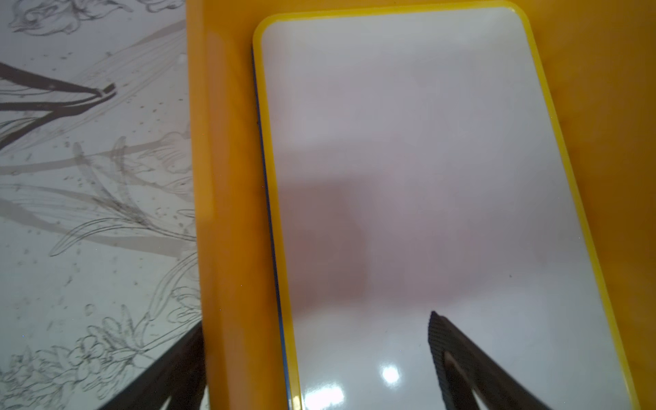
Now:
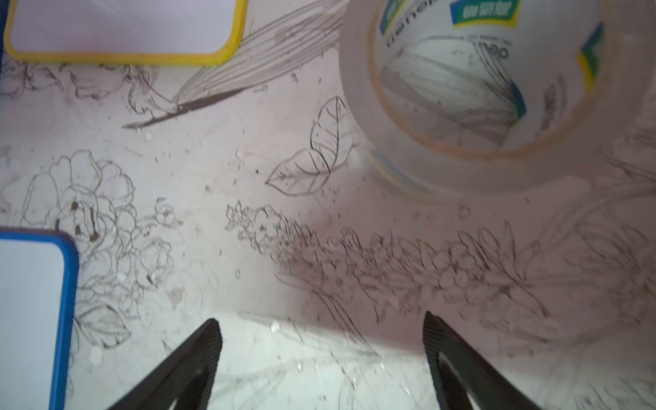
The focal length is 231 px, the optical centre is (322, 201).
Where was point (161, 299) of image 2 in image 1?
out of view
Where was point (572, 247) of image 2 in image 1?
[171, 309]
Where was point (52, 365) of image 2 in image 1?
out of view
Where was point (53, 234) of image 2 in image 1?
out of view
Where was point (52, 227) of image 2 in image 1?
out of view
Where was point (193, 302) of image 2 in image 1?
out of view
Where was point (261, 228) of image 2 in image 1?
out of view
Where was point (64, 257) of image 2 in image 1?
out of view
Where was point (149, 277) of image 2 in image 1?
out of view
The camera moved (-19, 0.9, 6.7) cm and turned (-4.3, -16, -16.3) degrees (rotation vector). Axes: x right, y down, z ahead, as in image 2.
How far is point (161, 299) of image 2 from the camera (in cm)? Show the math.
Same point in image 1: out of view, so can't triangulate
Depth ≈ 15.1 cm
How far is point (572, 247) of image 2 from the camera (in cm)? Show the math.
Same point in image 1: (171, 309)
Lens distortion: small, but non-square pixels can throw off triangulation
Depth ≈ 11.3 cm
